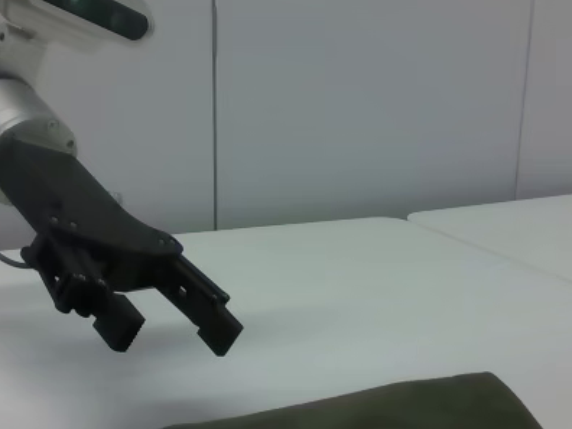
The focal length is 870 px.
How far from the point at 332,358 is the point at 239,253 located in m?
0.272

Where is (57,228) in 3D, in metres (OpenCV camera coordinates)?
(-0.119, 0.007, 0.450)

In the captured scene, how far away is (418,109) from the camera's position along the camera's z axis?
1034 mm

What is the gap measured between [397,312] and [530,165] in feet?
1.660

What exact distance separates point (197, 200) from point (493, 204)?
35.8 centimetres

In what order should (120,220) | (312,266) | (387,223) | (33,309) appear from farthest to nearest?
(387,223) → (312,266) → (33,309) → (120,220)

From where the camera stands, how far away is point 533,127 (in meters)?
1.098

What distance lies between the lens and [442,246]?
86.3 cm

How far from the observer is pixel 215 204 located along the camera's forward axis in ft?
3.172

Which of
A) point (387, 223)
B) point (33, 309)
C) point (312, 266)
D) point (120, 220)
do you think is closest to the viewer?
point (120, 220)

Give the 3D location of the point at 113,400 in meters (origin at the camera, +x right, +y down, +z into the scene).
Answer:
(-0.103, 0.111, 0.515)

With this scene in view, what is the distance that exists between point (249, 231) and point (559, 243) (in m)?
0.309

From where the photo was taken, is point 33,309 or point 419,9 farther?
point 419,9

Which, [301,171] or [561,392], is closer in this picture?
[561,392]

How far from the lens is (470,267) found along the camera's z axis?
0.795m

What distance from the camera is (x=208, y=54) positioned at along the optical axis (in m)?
0.928

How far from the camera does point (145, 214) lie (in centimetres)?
93.9

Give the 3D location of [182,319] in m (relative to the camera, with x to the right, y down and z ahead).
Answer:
(-0.077, 0.079, 0.651)

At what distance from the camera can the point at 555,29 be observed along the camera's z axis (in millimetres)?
1074

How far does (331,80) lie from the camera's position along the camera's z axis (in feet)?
3.236

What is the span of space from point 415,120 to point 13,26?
23.28 inches

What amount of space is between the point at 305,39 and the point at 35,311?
1.483 feet

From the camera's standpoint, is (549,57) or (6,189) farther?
(549,57)
